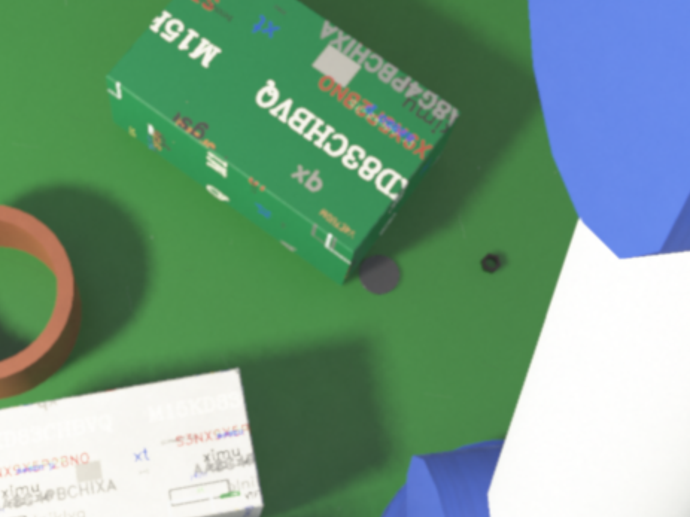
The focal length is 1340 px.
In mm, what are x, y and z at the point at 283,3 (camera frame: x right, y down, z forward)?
(-32, -135, 705)

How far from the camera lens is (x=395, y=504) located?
26.21 inches

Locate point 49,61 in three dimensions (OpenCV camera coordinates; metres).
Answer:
(-0.168, -0.112, 0.750)

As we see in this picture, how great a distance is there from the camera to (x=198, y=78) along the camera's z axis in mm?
688

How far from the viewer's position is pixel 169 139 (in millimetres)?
705

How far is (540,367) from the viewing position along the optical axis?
1.390 ft

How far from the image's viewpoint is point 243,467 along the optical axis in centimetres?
61.9

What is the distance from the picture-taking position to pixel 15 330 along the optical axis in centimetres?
70.4

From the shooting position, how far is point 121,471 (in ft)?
2.01

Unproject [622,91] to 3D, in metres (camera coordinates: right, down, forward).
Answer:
(0.056, -0.034, 0.273)

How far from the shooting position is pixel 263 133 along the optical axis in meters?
0.68

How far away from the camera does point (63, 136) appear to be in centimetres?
73.8

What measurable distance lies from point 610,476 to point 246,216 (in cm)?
36.1
